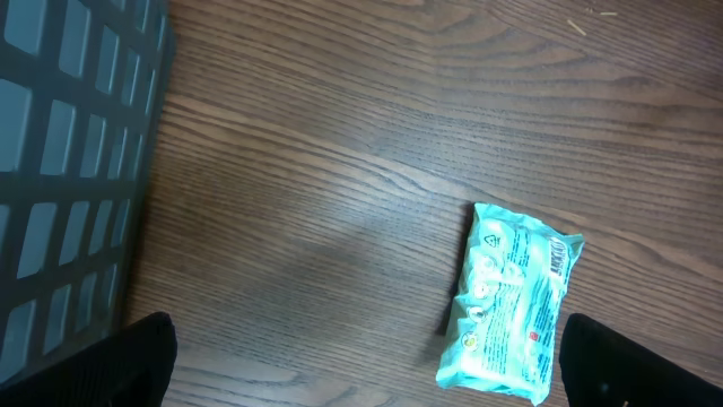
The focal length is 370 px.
If the gripper moves 0.3 m in the direction it points, is it still short of the teal packet at (521, 258), or not?
[A] Yes
[B] No
Answer:
B
Is the teal packet at (521, 258) to the gripper's left or to its right?
[A] left
[B] right
Answer:
B
